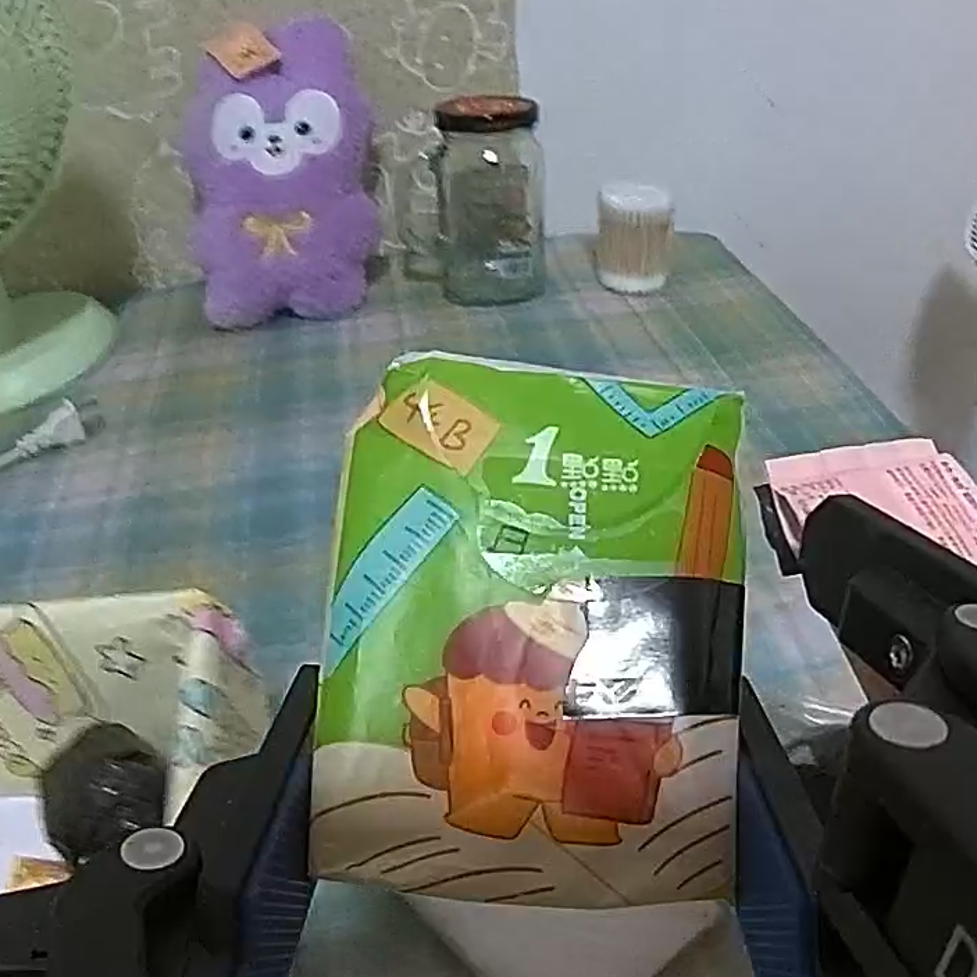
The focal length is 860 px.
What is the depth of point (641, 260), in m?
0.611
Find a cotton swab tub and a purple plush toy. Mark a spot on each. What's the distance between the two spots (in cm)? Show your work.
Cotton swab tub: at (634, 239), depth ≈ 60.2 cm
Purple plush toy: at (275, 177), depth ≈ 54.8 cm
Gap in the image plane ≈ 25.3 cm
Depth gap = 60.2 - 54.8 = 5.4 cm
Total distance = √(gap in the image plane² + depth gap²) = √(25.3² + 5.4²) = 25.9 cm
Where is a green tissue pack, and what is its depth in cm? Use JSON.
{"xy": [544, 608], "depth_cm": 10.3}
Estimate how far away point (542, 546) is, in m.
0.106
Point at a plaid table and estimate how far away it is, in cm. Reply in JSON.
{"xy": [175, 469], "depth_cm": 45.5}
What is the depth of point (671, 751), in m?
0.098
